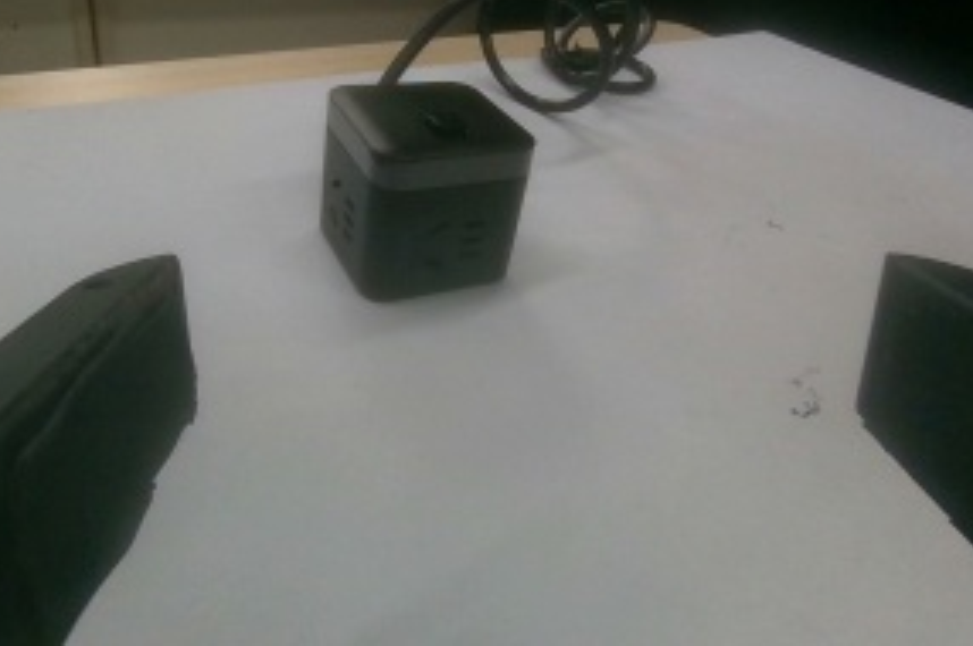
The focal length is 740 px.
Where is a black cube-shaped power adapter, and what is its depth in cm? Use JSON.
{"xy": [426, 151], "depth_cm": 23.3}
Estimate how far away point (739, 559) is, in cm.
18.9
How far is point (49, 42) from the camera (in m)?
1.36
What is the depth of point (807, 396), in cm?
24.7
